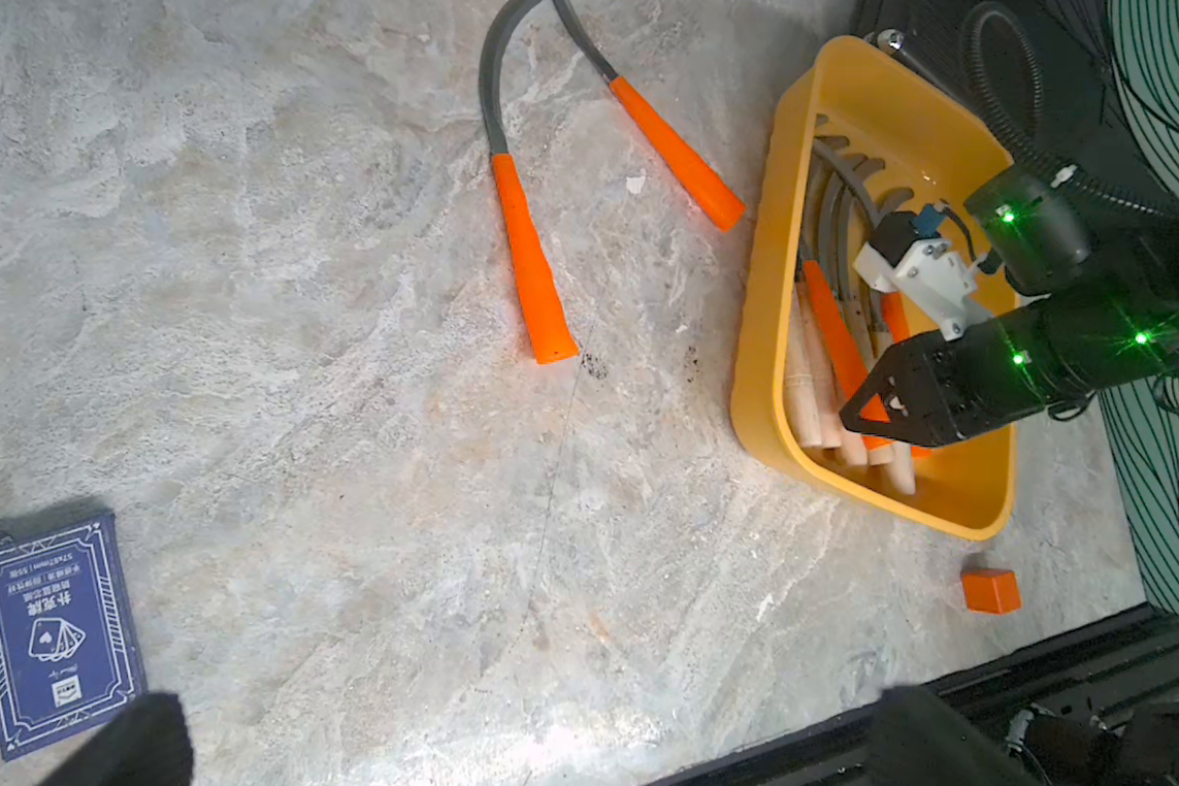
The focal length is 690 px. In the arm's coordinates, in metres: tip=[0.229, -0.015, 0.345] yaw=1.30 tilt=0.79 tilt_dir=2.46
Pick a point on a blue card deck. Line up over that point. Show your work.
Blue card deck: pixel (55, 626)
Where the gripper would land: (303, 552)
Error right in the image ~ -0.115 m
Error up in the image ~ -0.028 m
Image right, in the arm's axes = (cos(yaw), sin(yaw)) = (cos(1.30), sin(1.30)) = (0.267, 0.964)
Image up, in the arm's axes = (-sin(yaw), cos(yaw)) = (-0.964, 0.267)
Move = error right * image right + error up * image up = -0.115 * (0.267, 0.964) + (-0.028) * (-0.964, 0.267) = (-0.004, -0.118) m
Goal = tip + move = (0.229, -0.015) + (-0.004, -0.118) = (0.225, -0.133) m
Distance to move = sqrt((-0.004)**2 + (-0.118)**2) = 0.118 m
Lined up before moving (within 0.02 m)? 0.118 >= 0.02, so no
